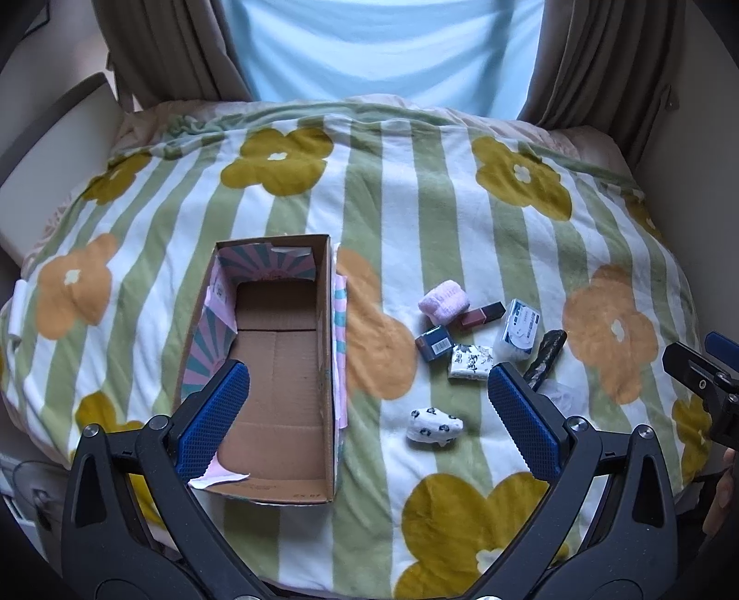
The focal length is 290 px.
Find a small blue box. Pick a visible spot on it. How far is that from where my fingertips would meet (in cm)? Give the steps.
Where the fingertips would meet: pixel (366, 359), depth ≈ 13.1 cm
Small blue box: pixel (434, 342), depth ≈ 38.5 cm
Ahead = object depth - fingertip depth = 38.5 - 13.1 = 25.4 cm
Right of the fingertips ≈ 9.5 cm
Down from the fingertips ≈ 4.5 cm
Distance = sqrt(ahead^2 + right^2 + down^2) = sqrt(25.4^2 + 9.5^2 + 4.5^2) = 27.5 cm
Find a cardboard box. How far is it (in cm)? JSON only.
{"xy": [263, 309], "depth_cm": 42.0}
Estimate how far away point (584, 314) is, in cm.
40.4
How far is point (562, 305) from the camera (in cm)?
41.8
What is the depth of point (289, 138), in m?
0.644
